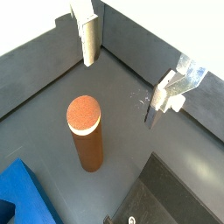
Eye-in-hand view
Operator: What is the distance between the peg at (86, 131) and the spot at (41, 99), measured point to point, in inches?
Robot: 8 in
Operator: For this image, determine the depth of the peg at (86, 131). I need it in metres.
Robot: 0.15 m
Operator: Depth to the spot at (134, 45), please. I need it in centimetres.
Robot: 33 cm
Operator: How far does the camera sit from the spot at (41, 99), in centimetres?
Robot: 31 cm
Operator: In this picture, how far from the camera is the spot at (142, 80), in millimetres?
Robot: 338 mm
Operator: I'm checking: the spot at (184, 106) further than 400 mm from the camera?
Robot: No
